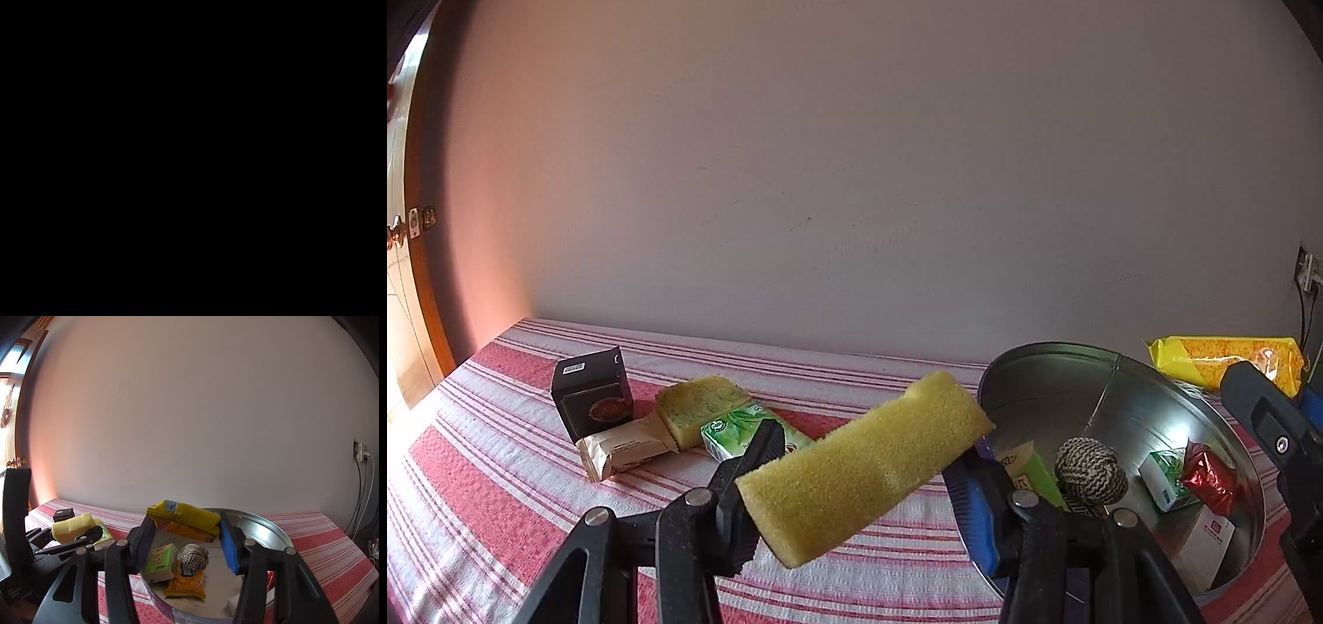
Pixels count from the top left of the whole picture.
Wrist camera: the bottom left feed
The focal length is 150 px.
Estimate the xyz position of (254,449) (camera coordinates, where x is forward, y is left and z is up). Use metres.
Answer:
(0.343, -0.181, 0.075)

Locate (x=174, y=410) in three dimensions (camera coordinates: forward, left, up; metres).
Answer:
(0.344, 0.028, 0.170)

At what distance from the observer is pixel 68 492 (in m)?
0.472

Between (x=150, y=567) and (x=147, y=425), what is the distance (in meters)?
0.331

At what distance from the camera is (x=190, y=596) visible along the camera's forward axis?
15.4cm

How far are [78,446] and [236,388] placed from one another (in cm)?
54.1

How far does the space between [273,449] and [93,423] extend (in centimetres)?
54.8

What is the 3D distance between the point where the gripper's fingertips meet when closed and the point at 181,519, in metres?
0.028

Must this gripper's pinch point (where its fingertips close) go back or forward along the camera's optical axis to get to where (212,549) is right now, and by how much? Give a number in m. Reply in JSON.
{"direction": "forward", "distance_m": 0.135}

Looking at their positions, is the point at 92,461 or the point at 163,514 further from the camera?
the point at 92,461

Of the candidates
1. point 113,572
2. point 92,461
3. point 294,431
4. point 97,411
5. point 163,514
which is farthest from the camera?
point 92,461

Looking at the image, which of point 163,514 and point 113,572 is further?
point 163,514

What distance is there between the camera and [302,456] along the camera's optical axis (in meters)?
0.326

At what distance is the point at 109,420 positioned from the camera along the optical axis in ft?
1.223

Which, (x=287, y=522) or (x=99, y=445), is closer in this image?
(x=287, y=522)

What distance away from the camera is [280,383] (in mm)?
279

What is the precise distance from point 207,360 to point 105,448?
39.8 cm

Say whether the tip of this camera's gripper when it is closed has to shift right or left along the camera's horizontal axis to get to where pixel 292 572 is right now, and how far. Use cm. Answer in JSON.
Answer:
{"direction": "right", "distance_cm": 5.3}

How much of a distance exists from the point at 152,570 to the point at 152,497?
255 millimetres

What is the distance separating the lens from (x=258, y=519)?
27.8 cm

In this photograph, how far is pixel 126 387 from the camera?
0.338m

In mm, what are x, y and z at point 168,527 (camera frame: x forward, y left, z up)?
(104, 12, -38)

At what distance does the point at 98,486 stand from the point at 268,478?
1.754 ft

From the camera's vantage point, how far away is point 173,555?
20.3 cm

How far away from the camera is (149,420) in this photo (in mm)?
358

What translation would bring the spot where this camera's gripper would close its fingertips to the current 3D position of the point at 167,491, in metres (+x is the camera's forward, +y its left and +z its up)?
(0.275, 0.052, -0.002)

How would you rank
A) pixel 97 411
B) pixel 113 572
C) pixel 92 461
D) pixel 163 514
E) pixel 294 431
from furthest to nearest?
pixel 92 461 → pixel 97 411 → pixel 294 431 → pixel 163 514 → pixel 113 572
